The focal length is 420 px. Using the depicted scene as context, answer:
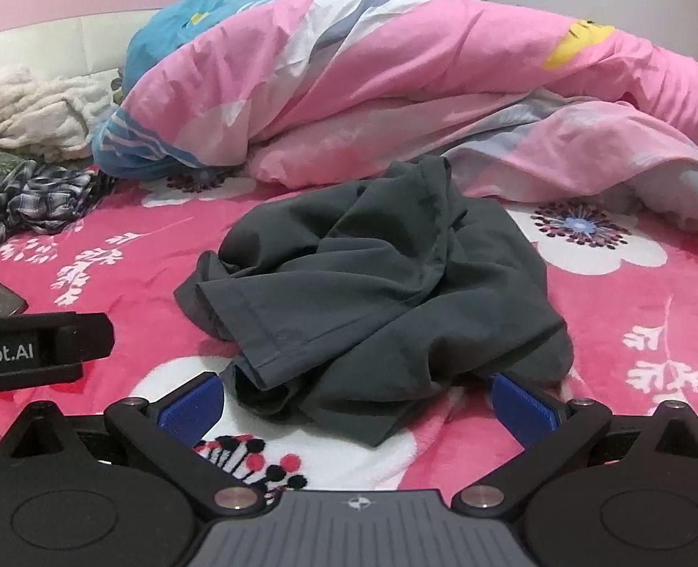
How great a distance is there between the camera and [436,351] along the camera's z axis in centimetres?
21.5

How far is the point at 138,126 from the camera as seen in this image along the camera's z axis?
0.521 m

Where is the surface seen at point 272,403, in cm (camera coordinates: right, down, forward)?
(-4.3, 6.8, 23.0)

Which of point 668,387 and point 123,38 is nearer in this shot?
point 668,387

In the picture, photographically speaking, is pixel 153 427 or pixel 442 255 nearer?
pixel 153 427

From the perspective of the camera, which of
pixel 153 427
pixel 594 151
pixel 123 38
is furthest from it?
pixel 123 38

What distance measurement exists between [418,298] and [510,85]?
39.7 centimetres

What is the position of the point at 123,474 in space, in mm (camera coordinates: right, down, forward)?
(-38, 32, 59)

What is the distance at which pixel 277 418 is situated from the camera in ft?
0.795

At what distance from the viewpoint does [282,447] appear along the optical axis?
0.224 metres

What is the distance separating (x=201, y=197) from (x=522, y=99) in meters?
0.490

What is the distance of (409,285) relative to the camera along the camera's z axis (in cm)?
26.6

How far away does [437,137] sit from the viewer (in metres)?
0.527

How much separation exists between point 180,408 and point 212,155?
1.820 feet

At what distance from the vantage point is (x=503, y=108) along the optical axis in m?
0.504

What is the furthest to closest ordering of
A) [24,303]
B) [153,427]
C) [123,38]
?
[123,38] > [24,303] > [153,427]

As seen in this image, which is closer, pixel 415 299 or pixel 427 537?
pixel 427 537

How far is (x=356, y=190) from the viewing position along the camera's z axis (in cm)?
34.0

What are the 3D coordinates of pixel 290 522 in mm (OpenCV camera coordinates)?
(-9, 34, 53)

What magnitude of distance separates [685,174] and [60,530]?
599mm

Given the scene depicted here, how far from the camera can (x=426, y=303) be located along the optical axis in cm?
24.9

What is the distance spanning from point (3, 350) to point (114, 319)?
273 mm
